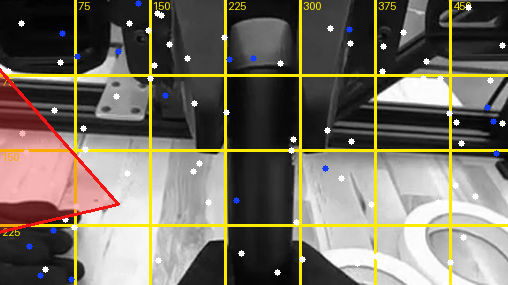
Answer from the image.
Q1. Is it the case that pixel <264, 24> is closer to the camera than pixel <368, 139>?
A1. yep

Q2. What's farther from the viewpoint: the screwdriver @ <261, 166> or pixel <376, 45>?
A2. pixel <376, 45>

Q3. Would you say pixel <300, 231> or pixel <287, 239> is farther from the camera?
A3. pixel <300, 231>

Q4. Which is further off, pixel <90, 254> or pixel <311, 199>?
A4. pixel <311, 199>

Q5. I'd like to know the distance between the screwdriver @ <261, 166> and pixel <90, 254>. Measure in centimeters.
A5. ~30.0 centimetres

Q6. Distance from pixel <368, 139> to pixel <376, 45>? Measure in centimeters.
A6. ~37.1 centimetres

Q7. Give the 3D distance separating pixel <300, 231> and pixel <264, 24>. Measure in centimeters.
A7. ~32.2 centimetres

